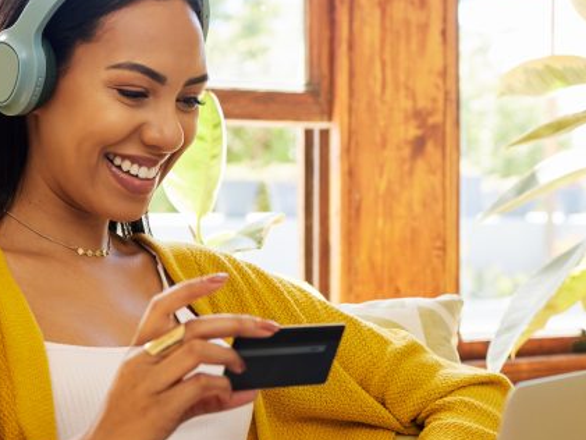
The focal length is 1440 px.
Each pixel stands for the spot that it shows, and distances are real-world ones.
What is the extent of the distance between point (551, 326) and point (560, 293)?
0.57 metres

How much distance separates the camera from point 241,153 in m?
2.91

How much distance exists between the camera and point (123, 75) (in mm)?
1494

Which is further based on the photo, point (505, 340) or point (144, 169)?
point (505, 340)

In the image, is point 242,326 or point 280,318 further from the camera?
point 280,318

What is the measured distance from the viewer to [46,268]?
1559 millimetres

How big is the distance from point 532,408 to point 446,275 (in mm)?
2027

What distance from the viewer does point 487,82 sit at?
3.19 m

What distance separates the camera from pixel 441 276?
9.93 feet

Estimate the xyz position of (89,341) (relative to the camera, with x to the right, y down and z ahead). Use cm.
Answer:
(-21, 13, 151)

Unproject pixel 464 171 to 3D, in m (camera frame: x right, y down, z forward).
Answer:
(0.38, -0.11, 3.16)

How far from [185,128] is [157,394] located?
499 millimetres

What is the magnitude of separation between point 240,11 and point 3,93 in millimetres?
1468

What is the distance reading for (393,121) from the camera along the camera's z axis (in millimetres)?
2968

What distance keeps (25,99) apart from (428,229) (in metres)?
1.65

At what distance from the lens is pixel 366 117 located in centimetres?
294

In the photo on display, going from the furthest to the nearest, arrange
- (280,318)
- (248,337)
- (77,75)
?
(280,318) > (77,75) > (248,337)

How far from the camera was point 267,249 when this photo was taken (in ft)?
9.76

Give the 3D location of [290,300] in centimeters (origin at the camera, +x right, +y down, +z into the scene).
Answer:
(0, 10, 179)

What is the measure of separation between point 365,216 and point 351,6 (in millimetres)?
427

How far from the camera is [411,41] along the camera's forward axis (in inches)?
118

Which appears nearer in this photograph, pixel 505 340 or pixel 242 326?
pixel 242 326

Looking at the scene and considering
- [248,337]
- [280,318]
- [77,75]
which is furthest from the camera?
[280,318]
